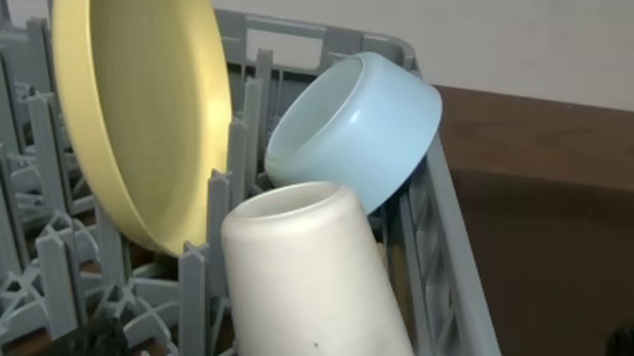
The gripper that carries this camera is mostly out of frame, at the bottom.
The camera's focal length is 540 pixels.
In this image, is the plate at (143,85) less than 20 cm from the tips of the fingers? no
Looking down from my wrist, is the cup at (313,301) off to my left? yes
Teleop check — nudging the hand 5 cm forward, would it still be short of the cup at (313,301)? yes
